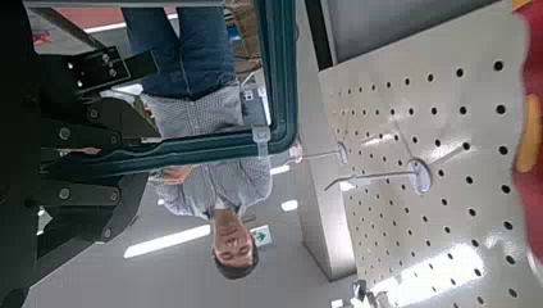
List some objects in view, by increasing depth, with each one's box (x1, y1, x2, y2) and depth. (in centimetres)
white pegboard: [320, 1, 543, 308], 22.5 cm
white pegboard hook: [324, 159, 432, 195], 28.1 cm
green exit sign: [251, 225, 273, 248], 334.8 cm

